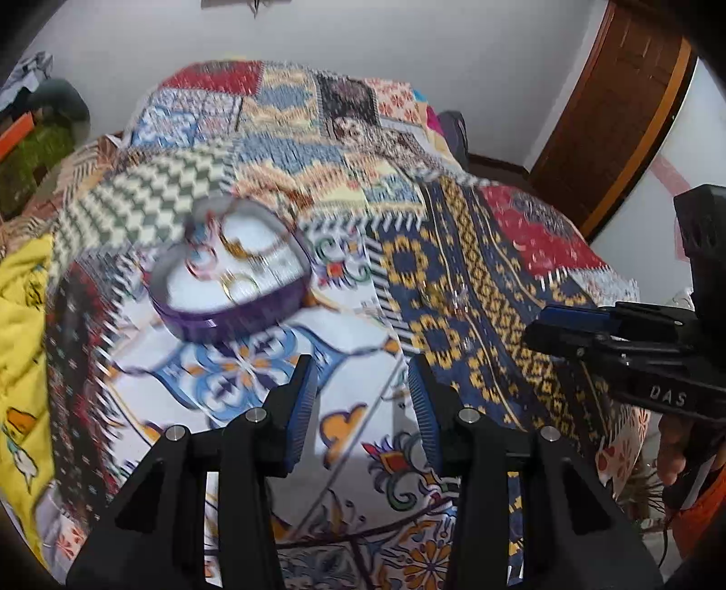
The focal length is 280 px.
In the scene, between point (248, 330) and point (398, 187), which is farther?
point (398, 187)

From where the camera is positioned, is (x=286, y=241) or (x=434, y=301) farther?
(x=434, y=301)

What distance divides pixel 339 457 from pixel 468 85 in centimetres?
182.9

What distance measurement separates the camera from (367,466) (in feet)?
0.411

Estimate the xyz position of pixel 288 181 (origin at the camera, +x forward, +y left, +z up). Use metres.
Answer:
(0.219, 0.064, 0.095)

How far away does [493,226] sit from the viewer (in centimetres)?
27.2

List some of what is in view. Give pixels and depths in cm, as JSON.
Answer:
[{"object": "purple heart-shaped box", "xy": [228, 282], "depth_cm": 15.2}, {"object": "patchwork bedspread", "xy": [453, 282], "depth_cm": 23.3}]

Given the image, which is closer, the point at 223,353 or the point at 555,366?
the point at 223,353

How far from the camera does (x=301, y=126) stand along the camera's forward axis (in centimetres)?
47.7

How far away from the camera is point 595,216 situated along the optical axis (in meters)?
0.855

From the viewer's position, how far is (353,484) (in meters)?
0.116

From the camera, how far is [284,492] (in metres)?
0.106

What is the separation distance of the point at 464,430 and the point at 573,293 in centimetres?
21.5

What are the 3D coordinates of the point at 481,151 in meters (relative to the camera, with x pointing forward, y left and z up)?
(1.696, -0.850, 1.014)

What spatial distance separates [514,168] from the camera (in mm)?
1852

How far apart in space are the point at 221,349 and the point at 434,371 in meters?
0.134

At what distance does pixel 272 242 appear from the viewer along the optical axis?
0.173m

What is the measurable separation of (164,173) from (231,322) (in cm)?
18.0
